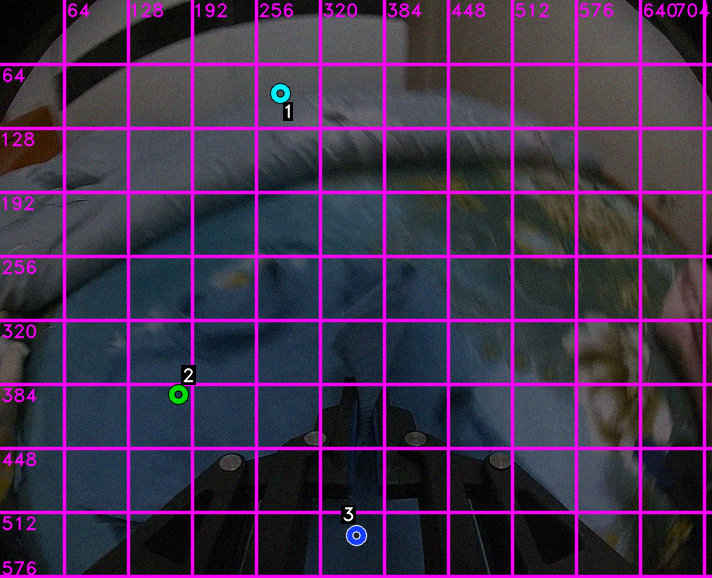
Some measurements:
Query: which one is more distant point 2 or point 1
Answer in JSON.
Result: {"value": "point 1"}
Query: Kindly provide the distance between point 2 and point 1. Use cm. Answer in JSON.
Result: {"value_cm": 160.5}
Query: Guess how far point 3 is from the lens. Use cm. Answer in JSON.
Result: {"value_cm": 11.4}
